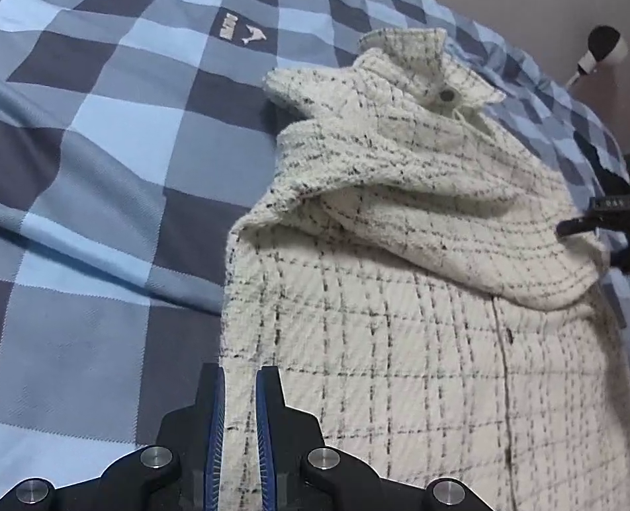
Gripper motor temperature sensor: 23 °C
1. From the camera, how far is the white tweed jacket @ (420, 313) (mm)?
Around 282 millimetres
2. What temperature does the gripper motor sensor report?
The gripper motor sensor reports a temperature of 23 °C.
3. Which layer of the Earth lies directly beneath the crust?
The mantle
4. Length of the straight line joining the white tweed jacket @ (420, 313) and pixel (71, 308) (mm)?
Around 225 millimetres
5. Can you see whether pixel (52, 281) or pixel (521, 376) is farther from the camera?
Pixel (521, 376)
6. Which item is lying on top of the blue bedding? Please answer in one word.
Garment
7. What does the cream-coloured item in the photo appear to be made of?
It appears to be made of a thick, textured woven fabric.
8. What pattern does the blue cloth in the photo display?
The blue cloth displays a checked pattern in lighter and darker shades.
